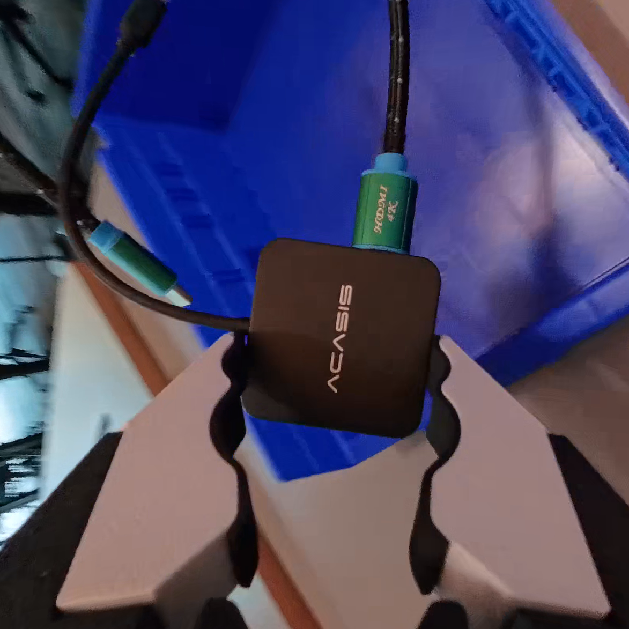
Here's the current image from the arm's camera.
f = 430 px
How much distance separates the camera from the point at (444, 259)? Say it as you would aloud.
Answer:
Two hundred fifty-eight millimetres
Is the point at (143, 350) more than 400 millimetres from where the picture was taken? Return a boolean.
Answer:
True
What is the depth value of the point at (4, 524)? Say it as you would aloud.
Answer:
Four thousand two hundred sixty millimetres
